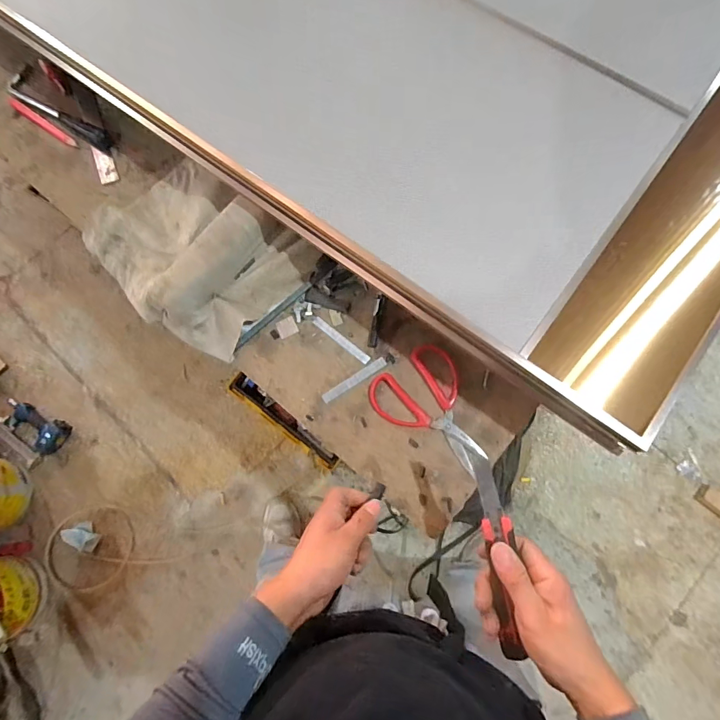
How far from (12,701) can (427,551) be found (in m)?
1.328

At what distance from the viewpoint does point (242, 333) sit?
62.1 centimetres

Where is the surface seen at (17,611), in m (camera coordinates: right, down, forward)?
(-1.045, 0.767, 1.292)

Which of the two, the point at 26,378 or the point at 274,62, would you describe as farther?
the point at 26,378

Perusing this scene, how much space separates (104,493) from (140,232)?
3.813ft

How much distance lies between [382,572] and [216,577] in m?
0.532

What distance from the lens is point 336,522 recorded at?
0.474 m

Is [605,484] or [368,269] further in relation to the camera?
[605,484]

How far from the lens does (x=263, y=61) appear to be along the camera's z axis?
0.573 m

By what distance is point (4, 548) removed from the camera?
140.2cm

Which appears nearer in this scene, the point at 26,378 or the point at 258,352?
the point at 258,352

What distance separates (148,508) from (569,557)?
4.561ft

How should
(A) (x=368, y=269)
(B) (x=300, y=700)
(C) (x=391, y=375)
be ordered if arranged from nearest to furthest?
(B) (x=300, y=700)
(A) (x=368, y=269)
(C) (x=391, y=375)

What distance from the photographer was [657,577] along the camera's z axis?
52.79 inches

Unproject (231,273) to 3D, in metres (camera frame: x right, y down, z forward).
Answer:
(-0.187, -0.125, 0.616)

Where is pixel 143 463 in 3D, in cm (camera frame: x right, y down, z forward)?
(-75.7, 36.1, 148.0)

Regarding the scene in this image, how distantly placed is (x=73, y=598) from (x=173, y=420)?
630 mm

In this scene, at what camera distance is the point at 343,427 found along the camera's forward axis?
59.6 centimetres

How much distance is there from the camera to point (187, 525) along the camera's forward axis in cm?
141.3

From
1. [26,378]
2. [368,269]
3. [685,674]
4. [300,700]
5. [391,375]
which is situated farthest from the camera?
[26,378]

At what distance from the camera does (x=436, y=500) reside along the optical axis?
0.561m

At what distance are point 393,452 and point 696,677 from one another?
143.8 cm

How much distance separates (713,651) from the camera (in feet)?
4.190
